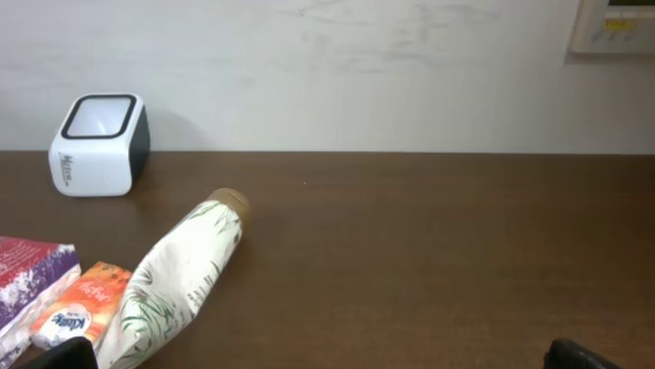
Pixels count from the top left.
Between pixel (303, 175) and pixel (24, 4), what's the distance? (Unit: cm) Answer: 40.6 centimeters
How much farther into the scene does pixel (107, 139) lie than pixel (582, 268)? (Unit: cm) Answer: 8.8 centimeters
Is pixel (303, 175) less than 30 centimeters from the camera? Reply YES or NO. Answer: NO
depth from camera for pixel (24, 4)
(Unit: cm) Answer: 53.8 centimeters
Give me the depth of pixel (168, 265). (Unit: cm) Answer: 31.9 centimeters
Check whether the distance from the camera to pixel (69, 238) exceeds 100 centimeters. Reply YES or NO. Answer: NO
